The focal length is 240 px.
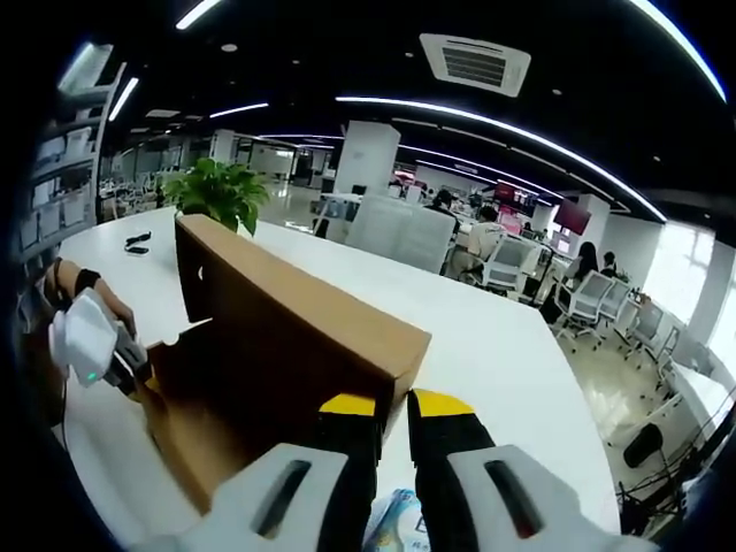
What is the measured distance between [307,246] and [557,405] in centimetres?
98.9

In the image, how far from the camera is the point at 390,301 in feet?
2.226

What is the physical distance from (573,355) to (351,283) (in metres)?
2.918

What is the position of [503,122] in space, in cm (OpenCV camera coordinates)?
(186.5, -249.7, 289.1)

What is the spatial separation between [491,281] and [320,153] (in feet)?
16.882

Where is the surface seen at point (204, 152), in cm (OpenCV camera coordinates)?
(-487.2, -346.4, 448.3)

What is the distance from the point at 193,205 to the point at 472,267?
8.529ft

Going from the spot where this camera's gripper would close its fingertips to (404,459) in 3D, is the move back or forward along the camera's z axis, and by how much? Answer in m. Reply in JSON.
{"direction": "forward", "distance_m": 0.135}

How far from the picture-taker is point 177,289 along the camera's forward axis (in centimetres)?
45.0

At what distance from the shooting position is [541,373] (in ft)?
1.614

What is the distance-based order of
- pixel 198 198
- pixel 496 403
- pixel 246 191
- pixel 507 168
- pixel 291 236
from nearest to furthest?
pixel 496 403, pixel 198 198, pixel 246 191, pixel 291 236, pixel 507 168

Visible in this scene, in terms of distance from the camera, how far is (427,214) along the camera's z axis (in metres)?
1.057

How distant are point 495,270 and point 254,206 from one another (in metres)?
2.303

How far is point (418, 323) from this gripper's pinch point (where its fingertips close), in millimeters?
483

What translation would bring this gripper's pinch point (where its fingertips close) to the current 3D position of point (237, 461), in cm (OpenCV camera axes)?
(-19.2, 16.7, 6.5)

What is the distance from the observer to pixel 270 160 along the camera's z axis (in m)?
5.274

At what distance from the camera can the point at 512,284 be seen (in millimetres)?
2424

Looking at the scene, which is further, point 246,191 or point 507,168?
point 507,168

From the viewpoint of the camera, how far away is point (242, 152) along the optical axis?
5047 millimetres

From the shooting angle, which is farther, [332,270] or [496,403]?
[332,270]

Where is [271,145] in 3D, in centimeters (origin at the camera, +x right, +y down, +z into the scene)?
(-293.6, -352.3, 510.8)

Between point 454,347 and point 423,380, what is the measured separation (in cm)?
15.2

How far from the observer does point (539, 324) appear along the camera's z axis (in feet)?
2.504

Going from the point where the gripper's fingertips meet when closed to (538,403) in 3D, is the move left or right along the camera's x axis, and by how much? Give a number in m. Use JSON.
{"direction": "right", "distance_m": 0.317}

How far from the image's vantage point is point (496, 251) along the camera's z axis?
224.7cm

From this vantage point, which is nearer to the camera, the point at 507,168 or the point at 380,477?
the point at 380,477

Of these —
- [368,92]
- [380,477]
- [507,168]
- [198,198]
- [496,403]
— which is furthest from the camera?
[507,168]
